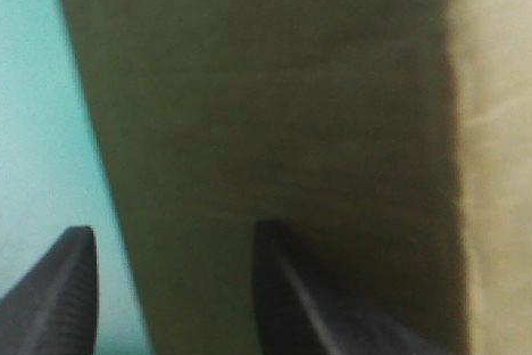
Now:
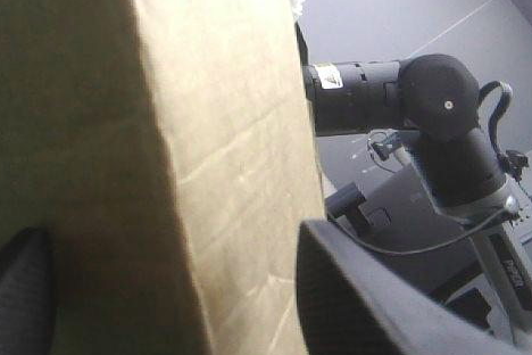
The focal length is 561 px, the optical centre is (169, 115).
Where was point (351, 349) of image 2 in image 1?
on the gripper
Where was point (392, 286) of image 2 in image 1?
on the gripper
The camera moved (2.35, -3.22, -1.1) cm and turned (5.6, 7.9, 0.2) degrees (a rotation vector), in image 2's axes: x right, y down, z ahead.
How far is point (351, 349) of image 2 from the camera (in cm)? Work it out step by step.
Same point in image 1: it moves with the camera, so can't triangulate
Estimated depth ≈ 8.9 cm
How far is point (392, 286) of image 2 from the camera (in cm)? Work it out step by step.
Same point in image 1: it moves with the camera, so can't triangulate
Estimated depth ≈ 8.8 cm
